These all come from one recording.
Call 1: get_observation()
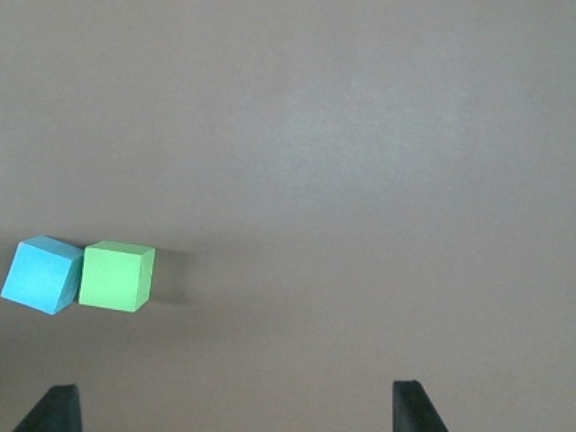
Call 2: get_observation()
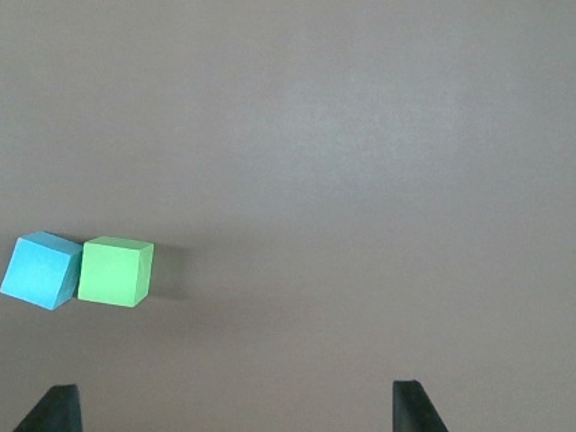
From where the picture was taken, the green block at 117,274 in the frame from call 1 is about 54.2 centimeters away.
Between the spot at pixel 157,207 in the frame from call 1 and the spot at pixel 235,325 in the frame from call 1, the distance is 16.2 centimeters.
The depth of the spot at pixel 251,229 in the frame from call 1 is 60.9 centimeters.
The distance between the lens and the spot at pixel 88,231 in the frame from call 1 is 59.9 centimeters.
